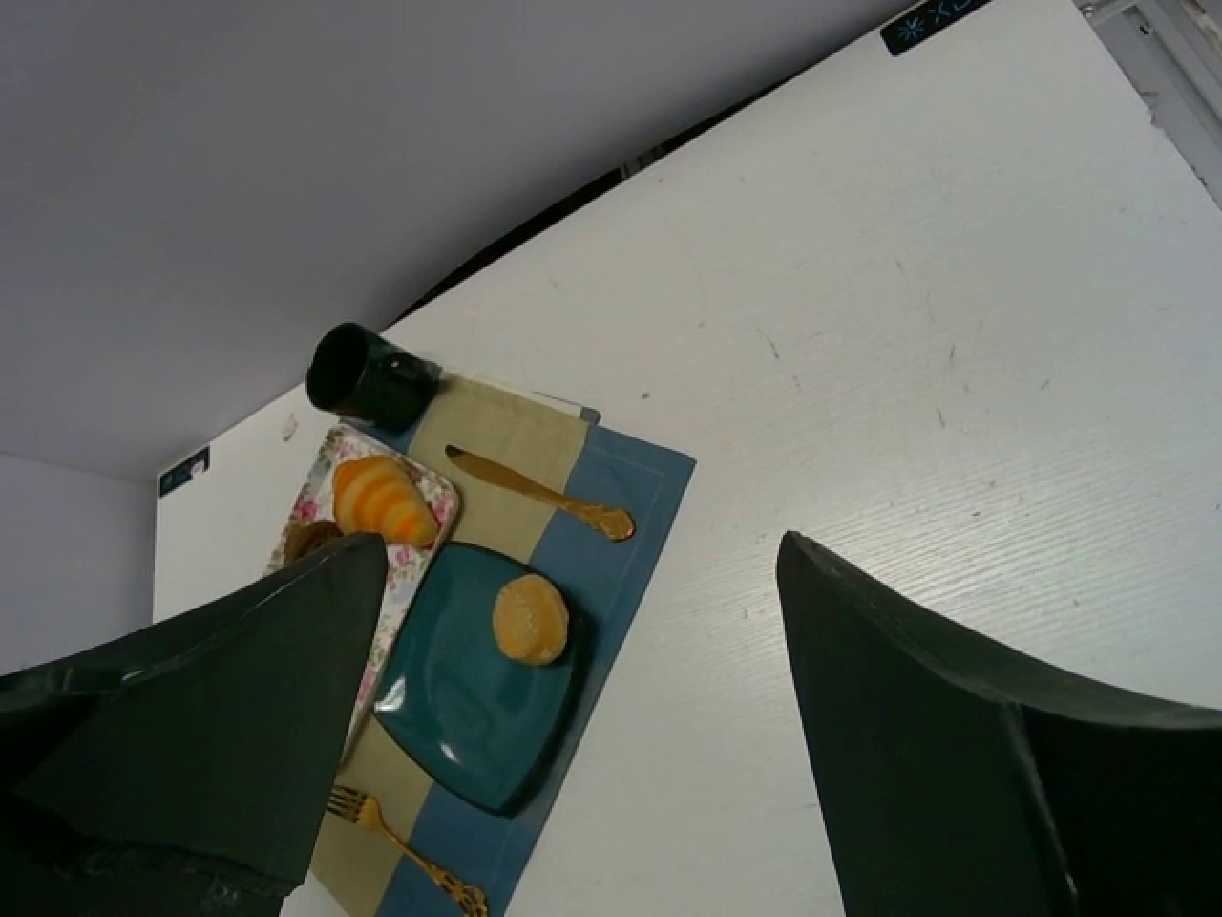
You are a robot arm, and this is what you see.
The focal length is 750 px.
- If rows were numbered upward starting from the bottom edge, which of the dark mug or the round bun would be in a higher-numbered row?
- The dark mug.
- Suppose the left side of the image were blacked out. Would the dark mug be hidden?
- Yes.
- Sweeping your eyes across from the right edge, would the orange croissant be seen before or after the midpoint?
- After.
